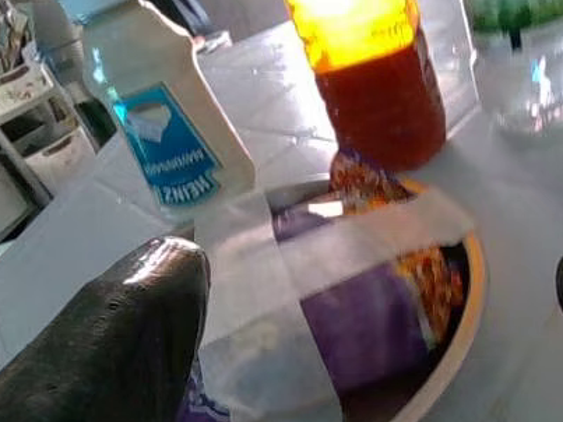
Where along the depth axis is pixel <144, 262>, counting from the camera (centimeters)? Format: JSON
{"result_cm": 8.7}
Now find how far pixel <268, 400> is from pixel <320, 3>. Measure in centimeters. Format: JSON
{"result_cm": 18.4}
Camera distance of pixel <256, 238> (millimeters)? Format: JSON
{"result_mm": 209}
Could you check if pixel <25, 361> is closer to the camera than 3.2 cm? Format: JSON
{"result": false}
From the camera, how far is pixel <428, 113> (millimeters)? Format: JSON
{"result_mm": 285}
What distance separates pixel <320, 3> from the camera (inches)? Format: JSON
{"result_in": 10.3}
